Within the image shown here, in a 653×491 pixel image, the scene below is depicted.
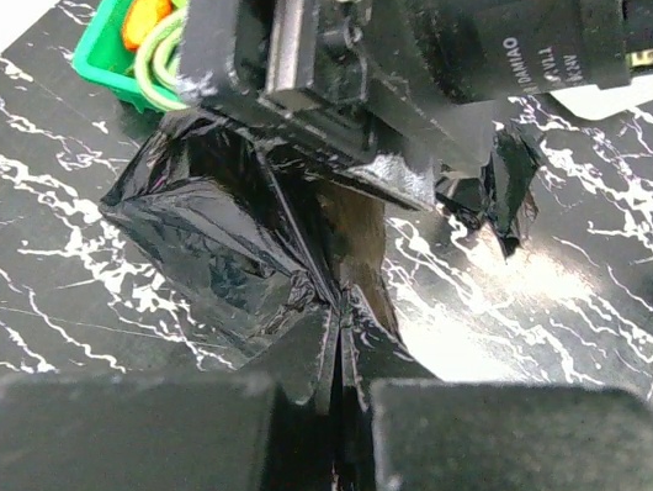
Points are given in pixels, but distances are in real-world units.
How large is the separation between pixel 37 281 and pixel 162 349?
126 mm

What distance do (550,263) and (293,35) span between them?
0.439 m

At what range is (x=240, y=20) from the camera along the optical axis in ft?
0.281

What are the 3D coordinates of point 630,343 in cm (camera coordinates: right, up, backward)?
(29.0, -9.4, -44.6)

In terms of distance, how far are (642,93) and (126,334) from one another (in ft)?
1.867

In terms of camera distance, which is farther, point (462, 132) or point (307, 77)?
point (462, 132)

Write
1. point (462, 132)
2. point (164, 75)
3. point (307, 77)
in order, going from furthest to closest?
1. point (164, 75)
2. point (462, 132)
3. point (307, 77)

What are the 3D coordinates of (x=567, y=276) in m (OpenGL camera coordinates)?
(0.235, -0.031, -0.458)

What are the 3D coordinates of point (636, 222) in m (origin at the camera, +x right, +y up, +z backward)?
(0.317, 0.023, -0.475)

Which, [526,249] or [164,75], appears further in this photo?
[526,249]

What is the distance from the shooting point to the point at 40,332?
0.421 meters

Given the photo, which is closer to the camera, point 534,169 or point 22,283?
point 534,169

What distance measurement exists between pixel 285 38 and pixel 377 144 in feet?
0.181

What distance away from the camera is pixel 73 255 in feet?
1.435

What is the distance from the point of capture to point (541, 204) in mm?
474

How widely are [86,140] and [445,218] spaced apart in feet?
1.160

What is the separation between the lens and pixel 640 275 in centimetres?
46.2

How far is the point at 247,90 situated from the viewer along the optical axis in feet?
0.289

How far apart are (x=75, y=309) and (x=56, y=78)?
23.2cm

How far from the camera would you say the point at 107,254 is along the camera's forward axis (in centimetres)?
43.9

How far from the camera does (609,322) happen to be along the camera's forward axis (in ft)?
1.475

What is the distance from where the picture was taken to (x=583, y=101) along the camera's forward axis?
483mm

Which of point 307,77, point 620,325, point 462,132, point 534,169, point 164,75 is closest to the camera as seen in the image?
point 307,77
